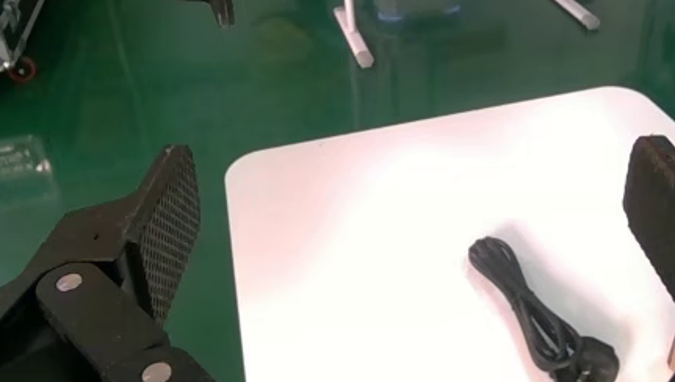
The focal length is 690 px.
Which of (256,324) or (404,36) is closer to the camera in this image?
(256,324)

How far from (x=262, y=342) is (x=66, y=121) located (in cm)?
196.6

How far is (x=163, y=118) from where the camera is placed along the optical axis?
237.3 cm

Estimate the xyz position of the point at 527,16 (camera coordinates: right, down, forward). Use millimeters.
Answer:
(810, -746, 2832)

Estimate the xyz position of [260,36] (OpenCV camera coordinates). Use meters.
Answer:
(-0.320, -0.648, 2.832)

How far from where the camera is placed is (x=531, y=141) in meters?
0.873

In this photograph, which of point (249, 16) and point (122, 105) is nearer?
point (122, 105)

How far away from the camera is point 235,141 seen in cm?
225.1

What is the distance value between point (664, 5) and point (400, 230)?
8.477 ft

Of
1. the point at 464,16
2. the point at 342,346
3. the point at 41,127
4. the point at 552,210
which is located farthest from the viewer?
the point at 464,16

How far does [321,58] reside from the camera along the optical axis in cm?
265.6

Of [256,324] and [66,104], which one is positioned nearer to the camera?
[256,324]

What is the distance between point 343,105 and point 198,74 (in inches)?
24.65

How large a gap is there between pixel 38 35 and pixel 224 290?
1929 mm

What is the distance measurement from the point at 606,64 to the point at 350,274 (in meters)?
2.081

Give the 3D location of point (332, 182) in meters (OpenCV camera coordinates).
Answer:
(-0.005, -0.012, 0.837)

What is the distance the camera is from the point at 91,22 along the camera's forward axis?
302.0 cm

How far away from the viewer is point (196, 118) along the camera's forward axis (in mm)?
2364

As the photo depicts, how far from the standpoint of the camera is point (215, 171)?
2119mm

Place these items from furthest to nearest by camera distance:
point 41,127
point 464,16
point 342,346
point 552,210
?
point 464,16, point 41,127, point 552,210, point 342,346

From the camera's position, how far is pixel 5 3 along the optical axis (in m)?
2.386

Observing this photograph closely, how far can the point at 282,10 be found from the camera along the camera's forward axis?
3.025 m

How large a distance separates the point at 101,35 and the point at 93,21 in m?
0.171
